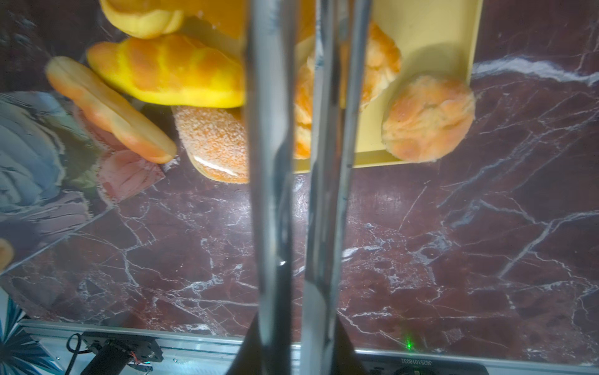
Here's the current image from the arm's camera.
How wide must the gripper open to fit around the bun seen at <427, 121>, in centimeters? ~6.1 cm
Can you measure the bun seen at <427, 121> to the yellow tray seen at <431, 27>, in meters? ~0.070 m
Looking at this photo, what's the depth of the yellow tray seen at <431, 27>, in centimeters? ~16.5 cm
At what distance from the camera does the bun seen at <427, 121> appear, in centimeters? ~16.1 cm
